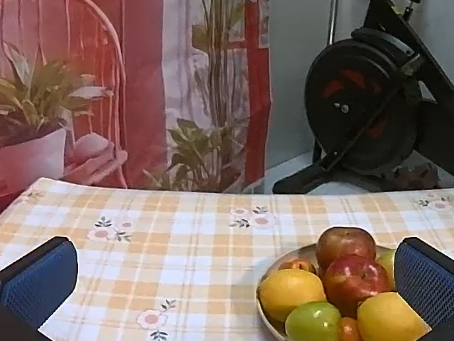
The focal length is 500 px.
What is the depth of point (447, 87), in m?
1.38
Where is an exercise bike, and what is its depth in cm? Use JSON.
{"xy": [381, 99], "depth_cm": 155.1}
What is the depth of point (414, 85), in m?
1.49
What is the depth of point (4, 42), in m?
0.69
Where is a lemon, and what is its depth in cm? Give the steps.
Location: (289, 288)
Edges: (261, 306), (316, 276)
Size in the image = √((316 - 261)² + (306 - 276)²) = 63 px
Actual size ≈ 6.0 cm
Depth = focal length × actual size / size in the image = 500 × 6.0 / 63 = 47.6 cm
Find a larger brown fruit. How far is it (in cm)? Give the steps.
Location: (337, 240)
Edges: (316, 250), (373, 239)
Size in the image = √((373 - 316)² + (250 - 239)²) = 58 px
Actual size ≈ 6.3 cm
Depth = focal length × actual size / size in the image = 500 × 6.3 / 58 = 54.3 cm
